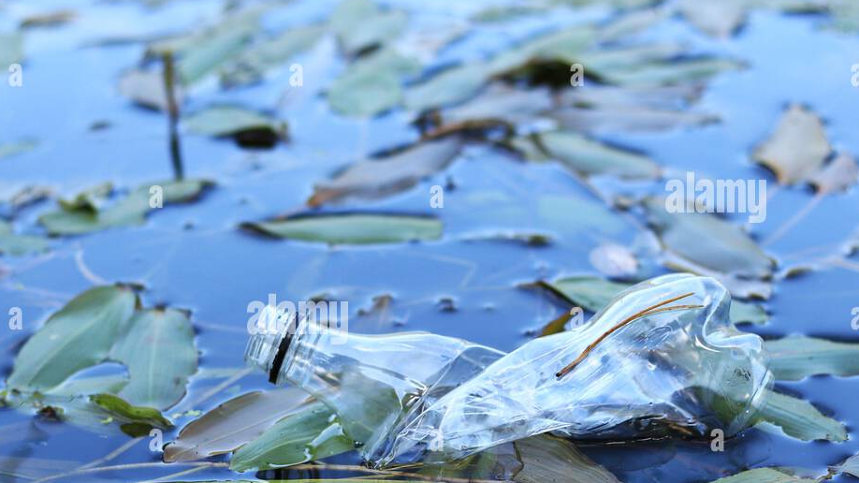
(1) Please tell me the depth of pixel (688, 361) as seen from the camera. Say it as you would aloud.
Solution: Sixty-three centimetres.
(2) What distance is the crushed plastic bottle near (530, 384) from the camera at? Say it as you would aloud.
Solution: Sixty-three centimetres.
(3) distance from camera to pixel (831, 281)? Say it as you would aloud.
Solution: Seventy-three centimetres.
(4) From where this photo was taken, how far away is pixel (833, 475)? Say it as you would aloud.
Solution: Sixty centimetres.
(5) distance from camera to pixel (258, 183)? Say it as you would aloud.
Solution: Eighty-six centimetres.
